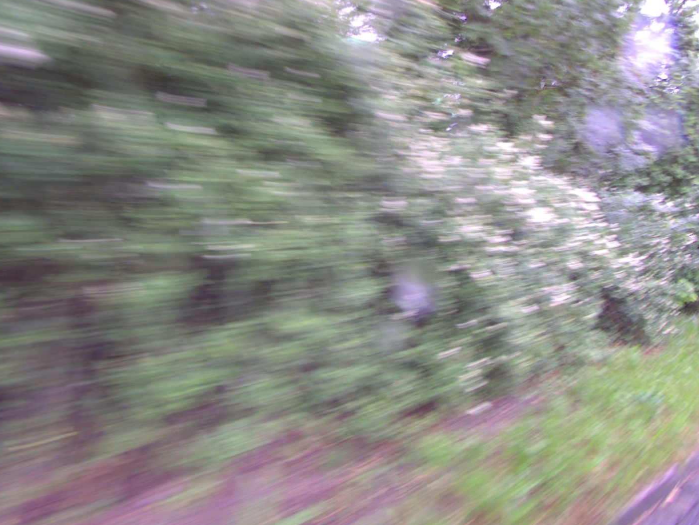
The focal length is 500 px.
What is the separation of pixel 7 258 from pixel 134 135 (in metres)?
0.68

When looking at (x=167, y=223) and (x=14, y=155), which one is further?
(x=167, y=223)

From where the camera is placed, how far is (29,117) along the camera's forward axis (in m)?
2.09

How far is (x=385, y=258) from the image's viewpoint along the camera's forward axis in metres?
4.00

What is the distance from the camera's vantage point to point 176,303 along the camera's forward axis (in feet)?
8.61

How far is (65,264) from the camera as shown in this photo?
6.72 feet

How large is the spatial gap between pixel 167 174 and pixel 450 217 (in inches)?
81.0

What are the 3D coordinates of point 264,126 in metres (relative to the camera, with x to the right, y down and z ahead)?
(-0.44, -0.69, 2.60)

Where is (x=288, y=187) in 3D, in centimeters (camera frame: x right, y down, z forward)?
(-32, -38, 261)

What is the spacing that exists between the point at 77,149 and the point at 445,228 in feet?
7.62

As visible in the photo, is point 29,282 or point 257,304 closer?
point 29,282

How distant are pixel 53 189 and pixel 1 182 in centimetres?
19

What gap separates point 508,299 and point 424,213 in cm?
85

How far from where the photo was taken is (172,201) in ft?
7.10

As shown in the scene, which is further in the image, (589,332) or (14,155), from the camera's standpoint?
(589,332)

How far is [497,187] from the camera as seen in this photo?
4.00m

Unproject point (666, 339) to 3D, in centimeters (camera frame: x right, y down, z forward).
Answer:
(438, 103, 689)

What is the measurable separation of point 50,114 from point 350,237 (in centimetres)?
159

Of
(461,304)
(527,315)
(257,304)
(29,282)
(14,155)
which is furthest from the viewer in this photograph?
(527,315)

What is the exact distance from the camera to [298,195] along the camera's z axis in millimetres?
2992

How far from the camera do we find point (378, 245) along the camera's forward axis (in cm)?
338

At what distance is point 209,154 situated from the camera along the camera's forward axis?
258 cm

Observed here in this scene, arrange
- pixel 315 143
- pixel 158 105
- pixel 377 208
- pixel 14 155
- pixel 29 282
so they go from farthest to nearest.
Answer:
pixel 377 208 > pixel 315 143 > pixel 158 105 > pixel 29 282 > pixel 14 155
